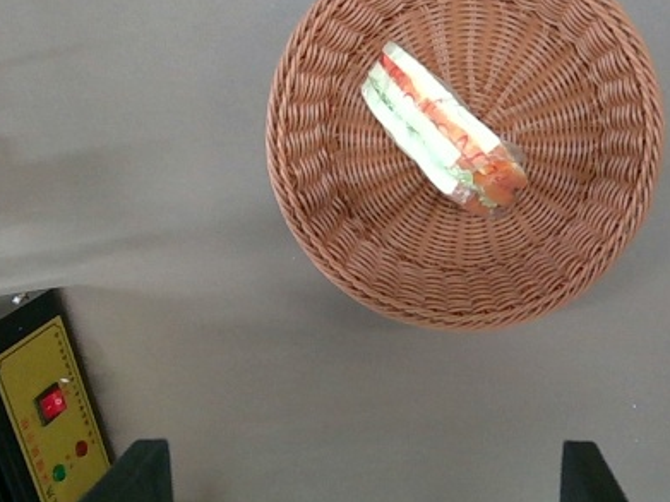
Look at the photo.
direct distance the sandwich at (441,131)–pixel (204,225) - 25.0 centimeters.
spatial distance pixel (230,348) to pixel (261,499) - 16.1 centimeters.
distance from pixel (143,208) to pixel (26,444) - 20.8 centimeters.
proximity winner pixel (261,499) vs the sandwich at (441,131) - The sandwich at (441,131).
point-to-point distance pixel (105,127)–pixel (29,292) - 16.4 centimeters.
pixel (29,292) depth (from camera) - 62.4 centimeters.
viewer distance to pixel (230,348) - 62.5 centimeters.
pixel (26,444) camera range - 55.6 centimeters.
